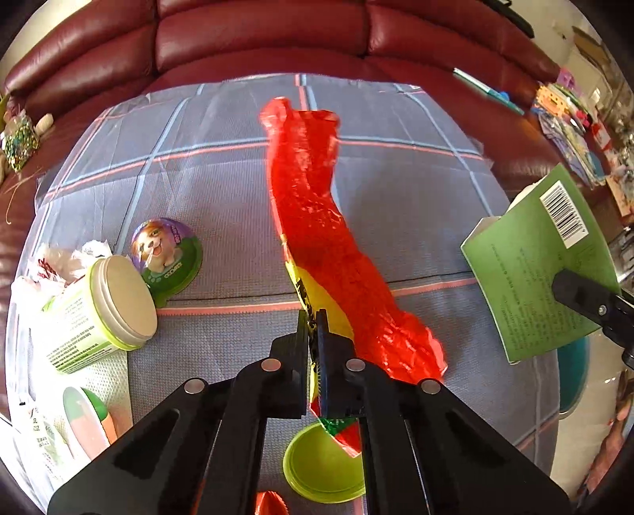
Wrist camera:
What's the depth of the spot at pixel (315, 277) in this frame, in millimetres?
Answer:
The spot at pixel (315, 277) sits about 131 mm away.
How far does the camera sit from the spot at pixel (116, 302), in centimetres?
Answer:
8.9 cm or so.
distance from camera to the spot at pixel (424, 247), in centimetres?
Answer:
16.8 cm, roughly.
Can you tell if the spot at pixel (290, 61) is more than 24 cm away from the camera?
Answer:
Yep.
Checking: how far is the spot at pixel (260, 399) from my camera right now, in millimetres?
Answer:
The depth is 62 mm.
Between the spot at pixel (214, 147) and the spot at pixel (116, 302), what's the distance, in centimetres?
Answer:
Roughly 17.2 cm.
